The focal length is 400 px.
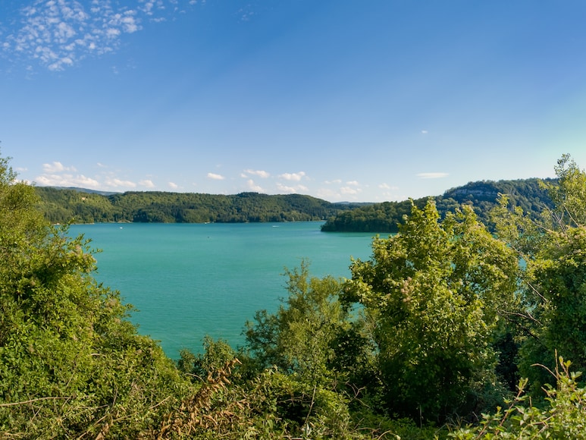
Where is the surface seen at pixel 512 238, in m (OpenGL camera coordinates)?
(10.27, -0.88, -17.96)

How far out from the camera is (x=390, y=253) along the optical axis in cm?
1261

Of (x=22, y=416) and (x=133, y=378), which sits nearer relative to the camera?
(x=22, y=416)

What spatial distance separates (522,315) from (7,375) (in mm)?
13578

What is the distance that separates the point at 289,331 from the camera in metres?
22.3

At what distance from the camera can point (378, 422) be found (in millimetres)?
7352

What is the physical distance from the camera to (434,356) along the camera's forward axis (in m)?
9.48

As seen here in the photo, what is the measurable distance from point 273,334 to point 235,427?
19.1 metres

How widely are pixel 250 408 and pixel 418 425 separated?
582 centimetres

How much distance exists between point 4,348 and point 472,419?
1107cm

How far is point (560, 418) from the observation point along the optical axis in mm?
2726

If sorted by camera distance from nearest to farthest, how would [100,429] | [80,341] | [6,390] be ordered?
[100,429] → [6,390] → [80,341]

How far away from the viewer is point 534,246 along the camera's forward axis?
17553 mm

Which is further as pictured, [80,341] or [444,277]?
[444,277]

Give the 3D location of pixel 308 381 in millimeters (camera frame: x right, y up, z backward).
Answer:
(357, -3387, -8378)

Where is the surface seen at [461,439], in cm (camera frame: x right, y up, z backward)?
(129, -168, -296)

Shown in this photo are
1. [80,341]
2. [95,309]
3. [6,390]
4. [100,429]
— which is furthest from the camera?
[95,309]

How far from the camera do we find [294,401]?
7.43m

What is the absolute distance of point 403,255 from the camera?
40.2 ft

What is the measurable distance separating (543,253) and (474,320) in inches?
155

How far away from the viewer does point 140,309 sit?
116 ft

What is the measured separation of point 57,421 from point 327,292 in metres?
19.7

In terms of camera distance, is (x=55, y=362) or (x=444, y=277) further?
(x=444, y=277)
